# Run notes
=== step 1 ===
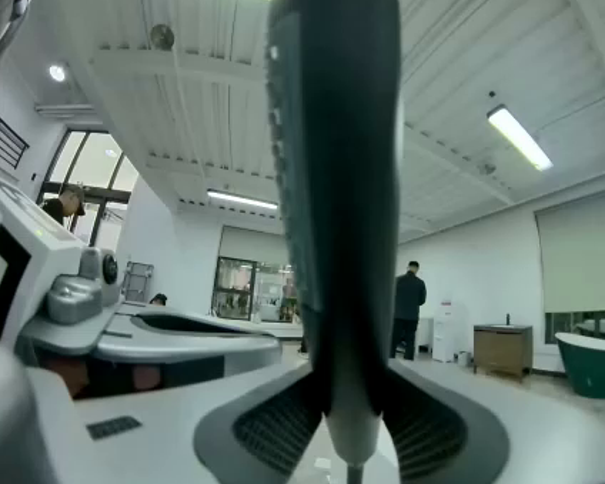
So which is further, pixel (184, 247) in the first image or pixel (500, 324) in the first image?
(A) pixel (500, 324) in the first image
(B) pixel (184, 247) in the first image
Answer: (B) pixel (184, 247) in the first image
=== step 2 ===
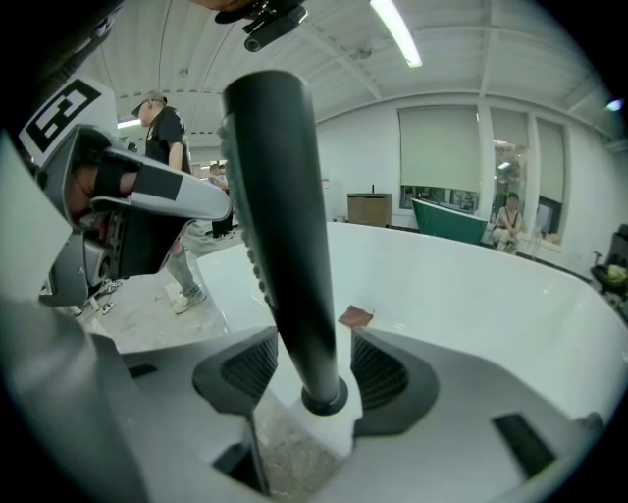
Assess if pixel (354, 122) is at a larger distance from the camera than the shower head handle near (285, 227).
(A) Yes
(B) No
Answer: (A) Yes
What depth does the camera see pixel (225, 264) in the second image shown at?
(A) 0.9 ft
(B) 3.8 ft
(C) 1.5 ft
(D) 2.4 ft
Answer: (C) 1.5 ft
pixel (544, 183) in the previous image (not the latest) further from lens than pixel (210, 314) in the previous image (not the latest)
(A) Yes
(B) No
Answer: (B) No
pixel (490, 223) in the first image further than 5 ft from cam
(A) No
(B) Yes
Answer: (B) Yes
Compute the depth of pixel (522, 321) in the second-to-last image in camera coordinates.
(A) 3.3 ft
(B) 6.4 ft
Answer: (B) 6.4 ft
